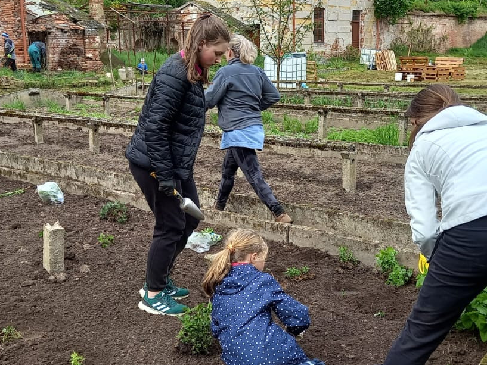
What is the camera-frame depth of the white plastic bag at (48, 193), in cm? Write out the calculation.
Edges: (37, 192), (63, 192)
Physical size parallel to the image plane: about 28.8 cm
Size in pixels = 63 - 37 = 26 px
Focal length: about 590 px
Depth = focal length * physical size / size in pixels = 590 * 28.8 / 26 = 653.5 cm
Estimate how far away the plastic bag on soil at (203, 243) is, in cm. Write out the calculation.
Edges: (188, 237), (220, 240)
Physical size parallel to the image plane: about 28.3 cm
Size in pixels = sqrt((220 - 188)^2 + (240 - 237)^2) = 32 px
Depth = focal length * physical size / size in pixels = 590 * 28.3 / 32 = 521.8 cm
